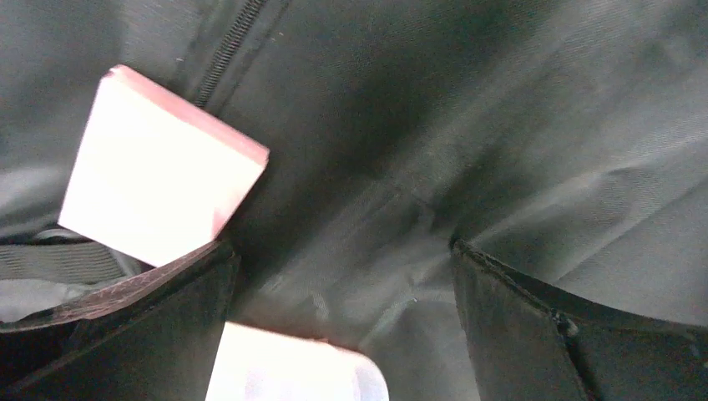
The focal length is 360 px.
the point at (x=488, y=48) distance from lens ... 101 millimetres.
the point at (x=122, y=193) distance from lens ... 126 millimetres.
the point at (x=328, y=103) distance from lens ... 113 millimetres.
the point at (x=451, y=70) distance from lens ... 105 millimetres.
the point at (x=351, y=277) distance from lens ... 157 millimetres.
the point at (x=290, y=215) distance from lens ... 137 millimetres.
